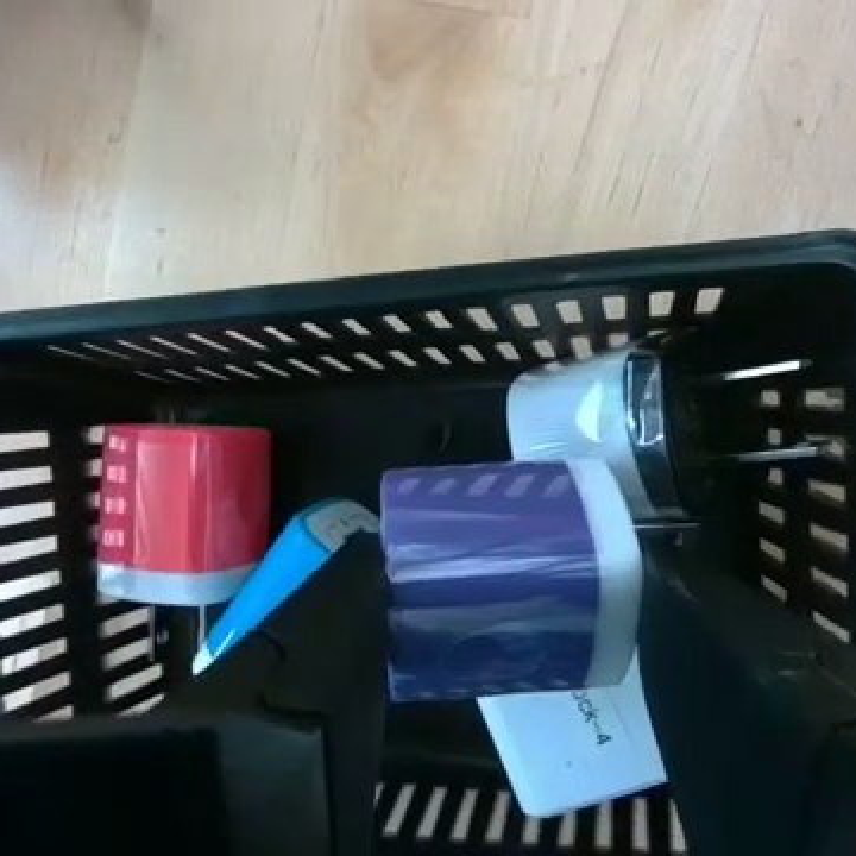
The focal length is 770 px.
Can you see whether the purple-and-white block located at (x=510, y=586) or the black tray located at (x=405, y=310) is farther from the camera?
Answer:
The black tray is farther.
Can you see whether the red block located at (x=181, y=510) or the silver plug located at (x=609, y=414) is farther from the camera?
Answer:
The red block is farther.
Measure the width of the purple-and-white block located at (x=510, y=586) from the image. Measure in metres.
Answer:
0.030 metres, roughly.
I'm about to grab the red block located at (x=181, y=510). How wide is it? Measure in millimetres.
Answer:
Just about 32 millimetres.
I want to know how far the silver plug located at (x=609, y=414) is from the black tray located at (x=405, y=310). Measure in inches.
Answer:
That's roughly 1.4 inches.
